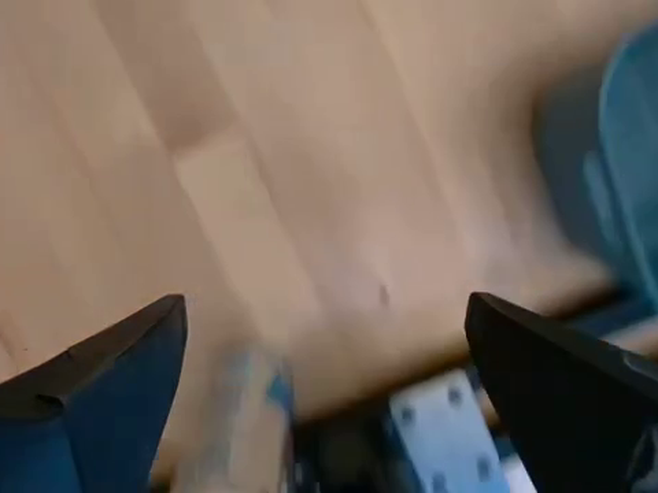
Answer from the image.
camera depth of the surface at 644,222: 29 centimetres
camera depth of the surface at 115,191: 26 centimetres
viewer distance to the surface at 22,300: 27 centimetres
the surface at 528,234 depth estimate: 29 centimetres
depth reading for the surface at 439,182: 28 centimetres
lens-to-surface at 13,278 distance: 27 centimetres
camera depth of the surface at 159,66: 25 centimetres
